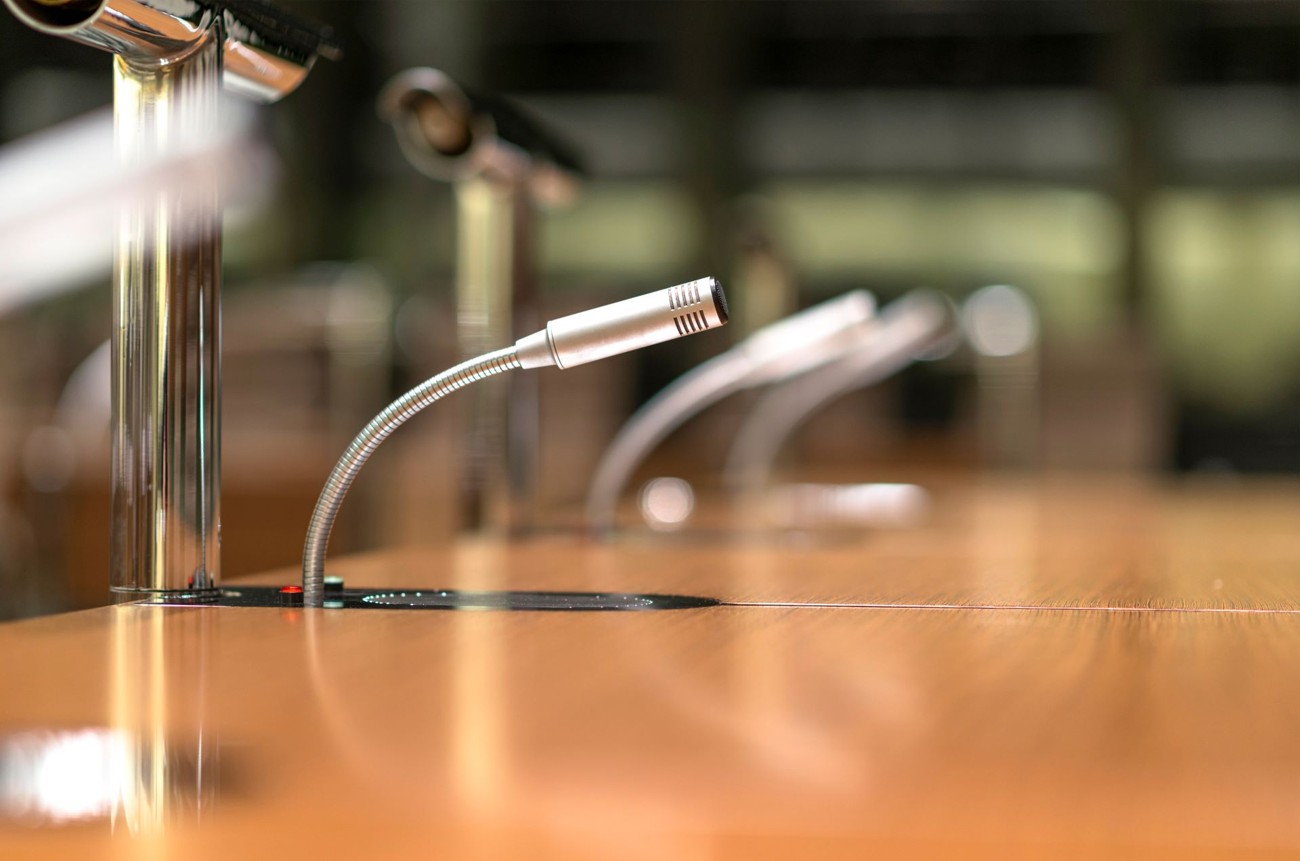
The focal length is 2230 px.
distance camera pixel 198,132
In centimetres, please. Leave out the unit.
87.7
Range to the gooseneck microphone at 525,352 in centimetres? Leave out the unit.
83.3
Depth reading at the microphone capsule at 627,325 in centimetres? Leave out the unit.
80.9
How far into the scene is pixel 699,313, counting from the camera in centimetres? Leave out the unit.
79.7
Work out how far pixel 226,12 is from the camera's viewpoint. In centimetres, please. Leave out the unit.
88.8
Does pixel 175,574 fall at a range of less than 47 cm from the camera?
No.
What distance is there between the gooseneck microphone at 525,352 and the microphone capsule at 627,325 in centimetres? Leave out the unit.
4.6
